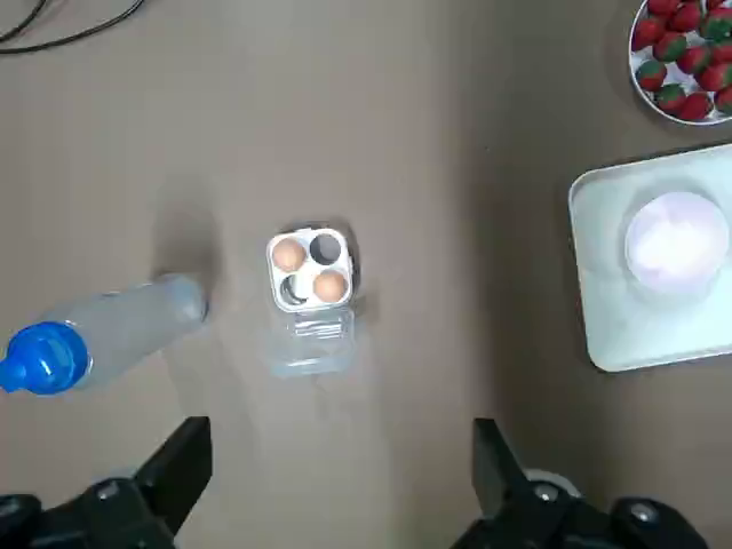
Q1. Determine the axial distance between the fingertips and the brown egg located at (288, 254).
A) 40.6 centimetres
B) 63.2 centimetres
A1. A

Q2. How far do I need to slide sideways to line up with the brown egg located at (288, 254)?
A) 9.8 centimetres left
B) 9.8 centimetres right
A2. A

